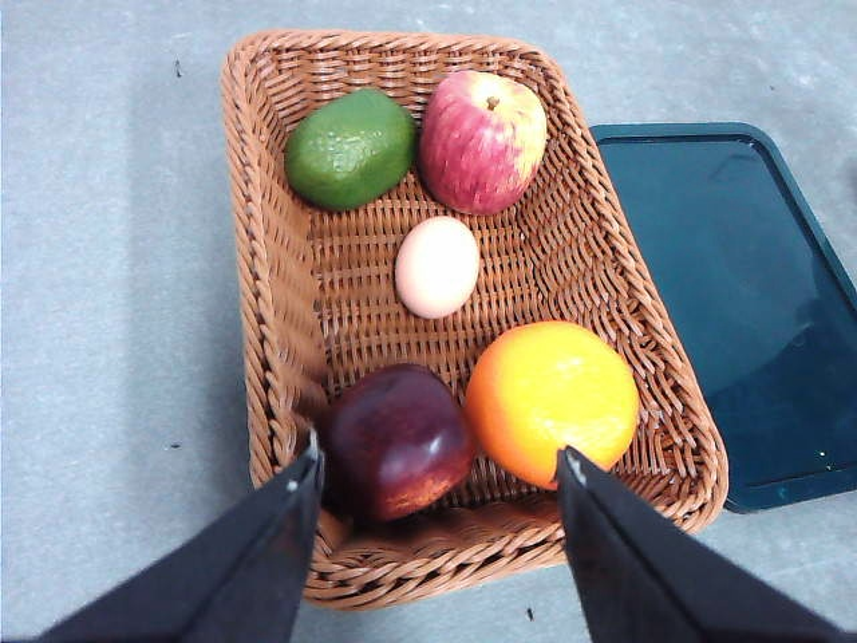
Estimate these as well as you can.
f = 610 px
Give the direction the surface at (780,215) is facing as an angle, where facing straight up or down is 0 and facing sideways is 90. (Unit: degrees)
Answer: 0
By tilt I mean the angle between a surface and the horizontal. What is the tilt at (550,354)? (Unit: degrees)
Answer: 15
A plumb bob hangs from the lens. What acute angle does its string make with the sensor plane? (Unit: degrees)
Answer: 60
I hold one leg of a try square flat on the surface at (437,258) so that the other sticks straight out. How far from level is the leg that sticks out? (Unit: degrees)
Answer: 73
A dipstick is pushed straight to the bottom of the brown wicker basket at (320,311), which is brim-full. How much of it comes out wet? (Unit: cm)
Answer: 5.6
